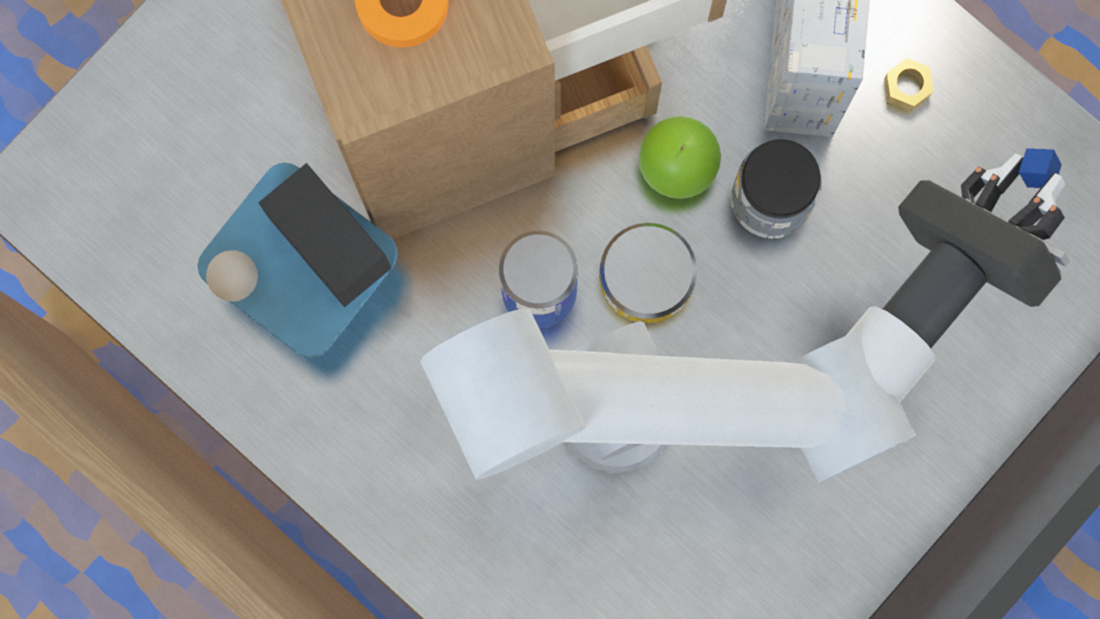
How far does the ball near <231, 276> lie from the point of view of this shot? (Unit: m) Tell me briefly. It's roughly 1.92 meters from the lens.
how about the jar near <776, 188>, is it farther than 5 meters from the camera no
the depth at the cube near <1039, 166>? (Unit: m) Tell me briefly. About 1.68 meters from the camera.
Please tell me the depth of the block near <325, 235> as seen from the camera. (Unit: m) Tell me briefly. Approximately 1.90 meters.
